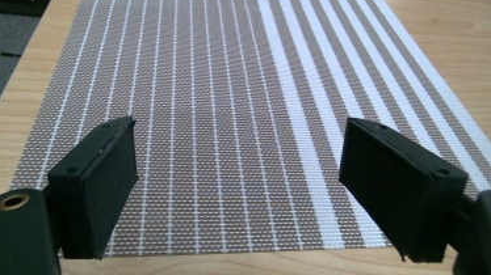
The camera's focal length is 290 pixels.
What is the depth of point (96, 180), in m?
0.069
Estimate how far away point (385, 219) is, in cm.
7.6
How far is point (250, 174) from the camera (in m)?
0.158
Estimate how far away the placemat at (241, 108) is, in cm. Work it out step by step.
Actual size ≈ 30.2 cm
Edge pixels: (40, 108), (465, 108)
Size in pixels = 465 − 40 = 425 px
Depth = focal length × actual size ÷ size in pixels = 290 × 30.2 ÷ 425 = 20.6 cm
